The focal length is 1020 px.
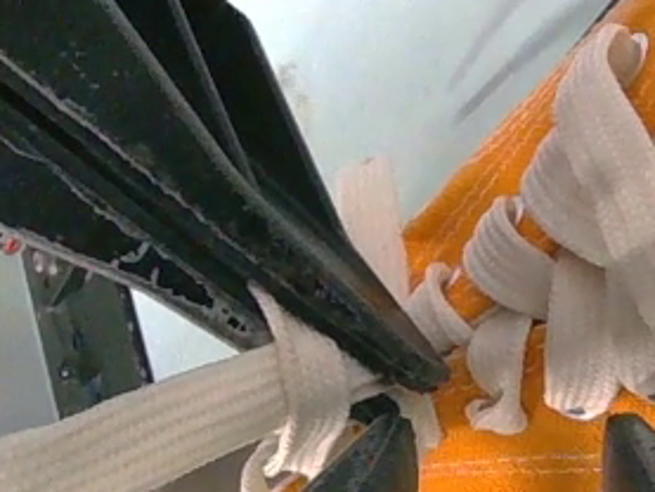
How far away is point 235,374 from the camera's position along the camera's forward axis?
0.448 feet

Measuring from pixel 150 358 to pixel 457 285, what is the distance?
29.5cm

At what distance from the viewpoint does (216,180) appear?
13.6 cm

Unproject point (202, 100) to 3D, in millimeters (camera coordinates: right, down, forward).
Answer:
(-17, -21, 154)

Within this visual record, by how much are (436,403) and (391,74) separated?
0.125 meters

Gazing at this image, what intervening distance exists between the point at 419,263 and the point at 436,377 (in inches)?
1.23

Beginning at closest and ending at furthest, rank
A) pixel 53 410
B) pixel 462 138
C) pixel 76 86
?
pixel 76 86 → pixel 462 138 → pixel 53 410

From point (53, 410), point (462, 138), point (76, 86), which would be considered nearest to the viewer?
point (76, 86)

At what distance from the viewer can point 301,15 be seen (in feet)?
1.005

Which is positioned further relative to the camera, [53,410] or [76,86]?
[53,410]

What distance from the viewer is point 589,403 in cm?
14.7

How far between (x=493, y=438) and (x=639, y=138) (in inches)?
2.49

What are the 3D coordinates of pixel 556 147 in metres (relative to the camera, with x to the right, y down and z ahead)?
(0.032, -0.013, 0.137)

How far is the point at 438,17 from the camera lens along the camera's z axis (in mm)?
250

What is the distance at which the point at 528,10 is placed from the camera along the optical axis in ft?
0.726

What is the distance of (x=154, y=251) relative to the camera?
0.453 feet

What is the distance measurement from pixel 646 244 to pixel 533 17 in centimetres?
11.1

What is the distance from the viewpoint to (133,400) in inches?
5.12

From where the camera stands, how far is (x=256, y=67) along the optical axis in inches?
7.09

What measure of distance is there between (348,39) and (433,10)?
3.9cm

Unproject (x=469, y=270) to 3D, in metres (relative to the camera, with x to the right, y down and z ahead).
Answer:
(0.022, 0.004, 0.156)

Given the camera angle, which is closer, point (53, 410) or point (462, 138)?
point (462, 138)
